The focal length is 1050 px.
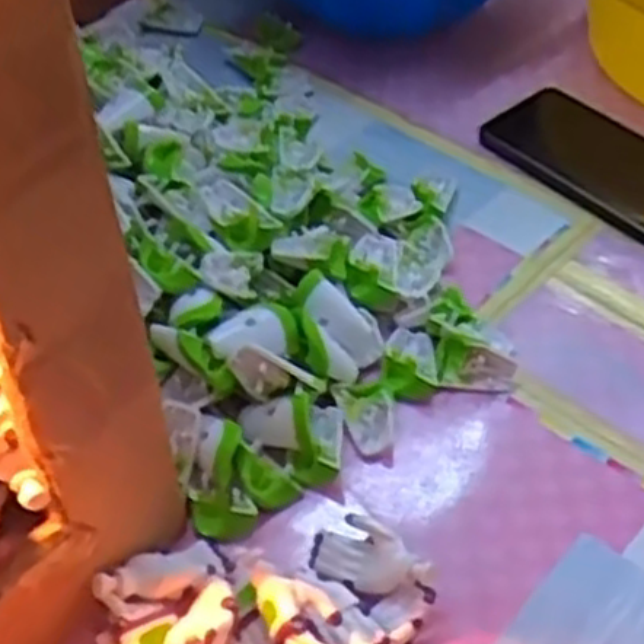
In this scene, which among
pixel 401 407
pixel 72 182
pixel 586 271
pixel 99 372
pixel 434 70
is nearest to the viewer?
pixel 72 182

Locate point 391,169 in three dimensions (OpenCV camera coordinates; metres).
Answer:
(0.044, -0.097, 0.673)

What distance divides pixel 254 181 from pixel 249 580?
0.230 metres

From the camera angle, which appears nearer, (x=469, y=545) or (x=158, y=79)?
(x=469, y=545)

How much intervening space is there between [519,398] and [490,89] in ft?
0.966

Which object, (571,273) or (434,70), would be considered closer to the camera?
(571,273)

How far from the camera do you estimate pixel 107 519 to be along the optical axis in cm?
43.6

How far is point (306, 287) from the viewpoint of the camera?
552 mm

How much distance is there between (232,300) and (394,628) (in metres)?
0.184

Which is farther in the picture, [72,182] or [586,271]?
[586,271]

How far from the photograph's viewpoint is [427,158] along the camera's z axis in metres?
0.677

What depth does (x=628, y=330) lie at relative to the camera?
572mm

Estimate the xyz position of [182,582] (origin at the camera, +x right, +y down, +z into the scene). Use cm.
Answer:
(-5.9, 11.1, 45.5)

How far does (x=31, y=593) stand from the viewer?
41.2 centimetres

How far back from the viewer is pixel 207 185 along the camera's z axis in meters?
0.559

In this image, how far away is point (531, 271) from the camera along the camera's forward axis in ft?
1.985

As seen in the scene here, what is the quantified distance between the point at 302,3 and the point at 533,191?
8.88 inches

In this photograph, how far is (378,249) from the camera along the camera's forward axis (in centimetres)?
58.3

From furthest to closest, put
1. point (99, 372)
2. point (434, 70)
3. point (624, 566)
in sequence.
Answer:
point (434, 70), point (624, 566), point (99, 372)

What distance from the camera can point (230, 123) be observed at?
64.3 centimetres

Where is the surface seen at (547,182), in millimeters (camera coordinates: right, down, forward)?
(142, -88, 657)

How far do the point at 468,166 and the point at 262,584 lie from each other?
13.00 inches

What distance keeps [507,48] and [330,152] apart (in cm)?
17.5
